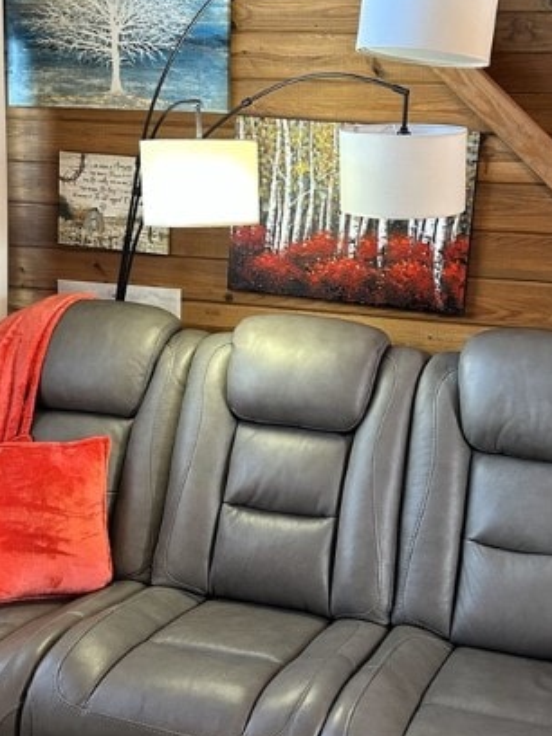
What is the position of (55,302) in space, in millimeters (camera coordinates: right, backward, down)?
(-618, -2843, -187)

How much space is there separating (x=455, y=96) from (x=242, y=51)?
65 cm

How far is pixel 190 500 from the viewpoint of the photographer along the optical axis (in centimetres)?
256

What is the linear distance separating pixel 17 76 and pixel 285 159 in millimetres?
920

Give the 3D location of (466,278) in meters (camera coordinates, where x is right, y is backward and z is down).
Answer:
(0.52, -2.71, -0.25)

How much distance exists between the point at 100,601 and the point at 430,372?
0.95 meters

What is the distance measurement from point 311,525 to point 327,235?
841 mm

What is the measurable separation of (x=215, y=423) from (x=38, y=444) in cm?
44

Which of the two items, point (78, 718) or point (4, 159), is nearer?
point (78, 718)

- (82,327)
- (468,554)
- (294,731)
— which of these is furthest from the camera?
(82,327)

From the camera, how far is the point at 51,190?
3132 mm

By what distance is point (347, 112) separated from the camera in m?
2.75

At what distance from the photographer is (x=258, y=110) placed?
2831mm

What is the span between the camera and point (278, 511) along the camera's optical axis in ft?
8.16

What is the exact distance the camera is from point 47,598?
244 centimetres

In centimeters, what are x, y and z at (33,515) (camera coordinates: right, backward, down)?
(-58, -247, 35)

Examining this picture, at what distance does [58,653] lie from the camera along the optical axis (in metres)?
2.16

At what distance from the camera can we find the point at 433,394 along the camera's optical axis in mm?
2422

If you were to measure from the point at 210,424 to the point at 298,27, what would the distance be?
1138mm

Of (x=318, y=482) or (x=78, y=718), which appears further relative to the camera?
(x=318, y=482)

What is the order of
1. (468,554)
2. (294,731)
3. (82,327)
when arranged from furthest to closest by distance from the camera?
(82,327) → (468,554) → (294,731)

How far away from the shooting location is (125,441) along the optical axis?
265 cm

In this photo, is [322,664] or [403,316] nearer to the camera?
[322,664]
